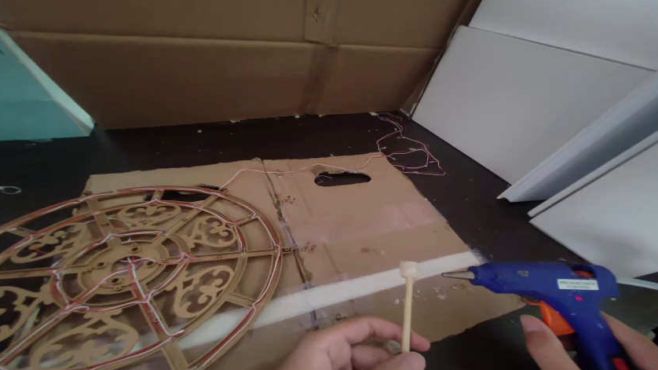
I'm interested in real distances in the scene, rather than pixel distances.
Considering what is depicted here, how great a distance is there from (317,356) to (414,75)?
62.5 cm

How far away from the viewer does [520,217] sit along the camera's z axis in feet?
1.156

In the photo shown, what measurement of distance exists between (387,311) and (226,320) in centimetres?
13.7

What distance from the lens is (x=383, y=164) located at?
0.417m

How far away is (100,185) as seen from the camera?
310mm

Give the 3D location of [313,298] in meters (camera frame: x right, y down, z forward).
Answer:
(-0.014, 0.136, 0.213)

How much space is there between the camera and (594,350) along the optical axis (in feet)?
0.507

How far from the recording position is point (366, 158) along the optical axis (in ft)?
1.406

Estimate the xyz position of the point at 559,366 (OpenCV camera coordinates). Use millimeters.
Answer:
(154, 161, 145)

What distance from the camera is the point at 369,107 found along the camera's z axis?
0.614m

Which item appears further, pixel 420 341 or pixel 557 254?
pixel 557 254

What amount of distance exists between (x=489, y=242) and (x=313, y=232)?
0.744ft

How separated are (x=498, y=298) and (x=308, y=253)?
8.04 inches

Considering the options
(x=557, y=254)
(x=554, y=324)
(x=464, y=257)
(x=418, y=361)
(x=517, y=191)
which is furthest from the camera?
(x=517, y=191)

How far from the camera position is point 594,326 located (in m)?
0.158

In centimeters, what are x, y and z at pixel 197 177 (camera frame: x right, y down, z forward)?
(-17.1, -1.1, 33.9)

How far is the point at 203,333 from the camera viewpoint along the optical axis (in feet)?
0.615

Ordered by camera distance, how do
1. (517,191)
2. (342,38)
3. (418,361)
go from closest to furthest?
(418,361), (517,191), (342,38)

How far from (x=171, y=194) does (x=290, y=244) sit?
168mm

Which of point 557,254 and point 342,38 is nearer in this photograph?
point 557,254

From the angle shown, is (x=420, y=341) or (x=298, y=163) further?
(x=298, y=163)

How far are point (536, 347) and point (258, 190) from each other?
1.066 ft

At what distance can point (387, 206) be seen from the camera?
1.087 ft
